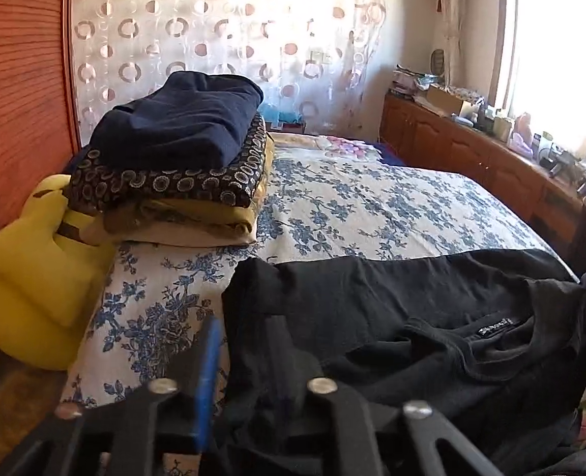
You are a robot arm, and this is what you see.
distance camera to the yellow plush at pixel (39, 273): 11.9 inches
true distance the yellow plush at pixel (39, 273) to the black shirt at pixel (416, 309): 17.3 inches
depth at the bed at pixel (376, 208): 17.0 inches
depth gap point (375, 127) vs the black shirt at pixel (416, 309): 84.0 inches
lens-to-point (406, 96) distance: 81.7 inches
